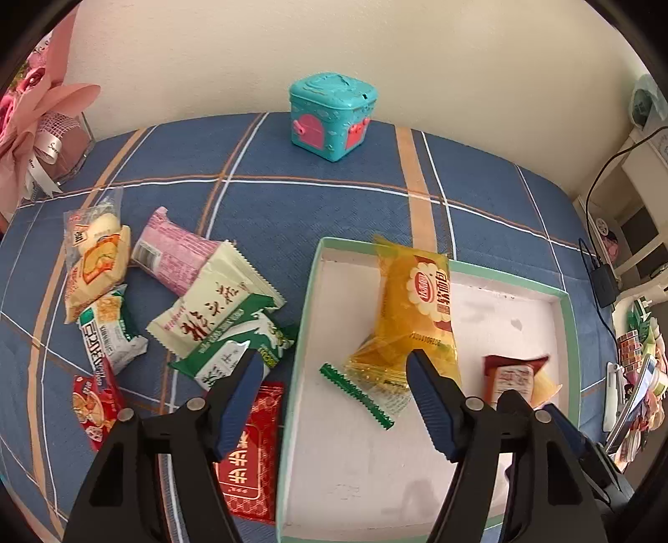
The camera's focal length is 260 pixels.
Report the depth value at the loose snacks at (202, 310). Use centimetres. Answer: 16.2 centimetres
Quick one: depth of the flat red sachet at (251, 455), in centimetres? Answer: 14.3 centimetres
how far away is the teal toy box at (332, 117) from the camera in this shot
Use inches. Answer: 8.4 inches
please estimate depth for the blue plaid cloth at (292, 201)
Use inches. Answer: 9.3 inches
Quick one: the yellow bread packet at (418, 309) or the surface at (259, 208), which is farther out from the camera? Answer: the surface at (259, 208)
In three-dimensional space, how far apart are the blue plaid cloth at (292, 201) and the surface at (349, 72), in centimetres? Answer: 23.7 centimetres
